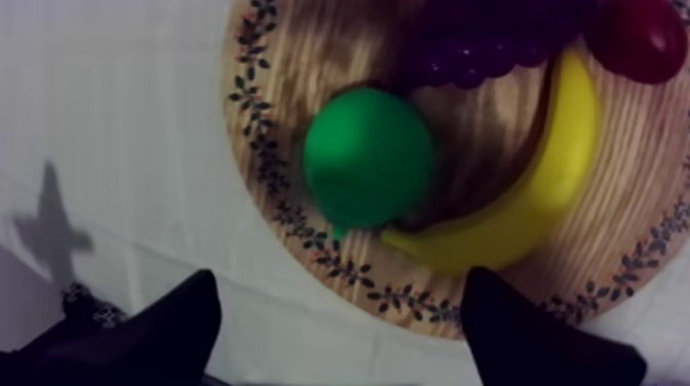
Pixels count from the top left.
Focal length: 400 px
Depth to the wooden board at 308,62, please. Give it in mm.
227 mm
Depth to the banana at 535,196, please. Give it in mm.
178 mm
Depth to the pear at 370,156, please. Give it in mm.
180 mm
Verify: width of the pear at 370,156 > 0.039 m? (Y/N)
Y
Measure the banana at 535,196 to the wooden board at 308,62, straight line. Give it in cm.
15 cm
